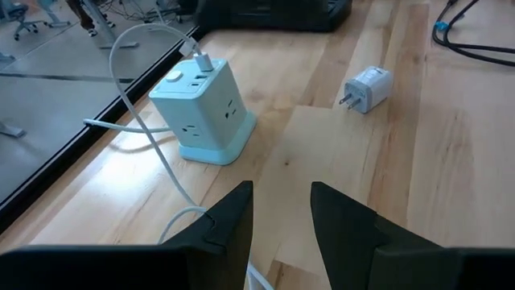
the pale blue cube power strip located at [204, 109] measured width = 82 millimetres
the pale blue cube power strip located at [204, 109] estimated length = 119 millimetres
